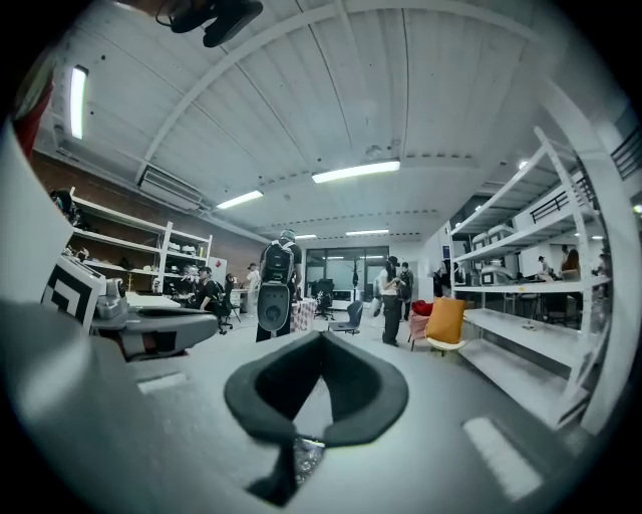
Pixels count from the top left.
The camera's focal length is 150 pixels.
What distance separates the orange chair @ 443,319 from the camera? The depth is 1.34 m.
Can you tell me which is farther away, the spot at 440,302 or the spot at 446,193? It would be the spot at 446,193.
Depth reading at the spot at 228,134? It's 1.52 m away.
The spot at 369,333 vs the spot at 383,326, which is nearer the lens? The spot at 369,333 is nearer.
